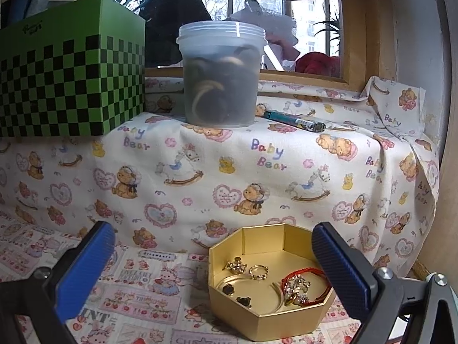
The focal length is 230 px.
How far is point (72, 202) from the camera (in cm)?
24.4
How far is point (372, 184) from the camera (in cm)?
22.3
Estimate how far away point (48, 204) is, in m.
0.247
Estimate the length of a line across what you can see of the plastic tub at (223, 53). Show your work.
Real span ~ 7.7 cm
Opposite edges: (183, 74), (258, 74)
Apparent span = 258 - 183 = 75 px
